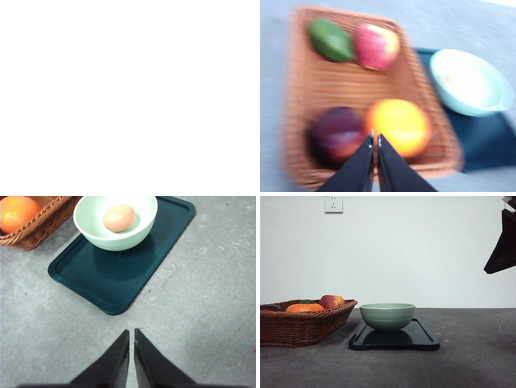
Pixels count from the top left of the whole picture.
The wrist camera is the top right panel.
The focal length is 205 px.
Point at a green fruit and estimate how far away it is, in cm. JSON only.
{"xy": [330, 39], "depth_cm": 32.8}
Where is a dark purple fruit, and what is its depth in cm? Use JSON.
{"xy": [337, 135], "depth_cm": 21.8}
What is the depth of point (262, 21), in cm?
40.0
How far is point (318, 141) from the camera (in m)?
0.220
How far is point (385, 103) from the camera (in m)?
0.270
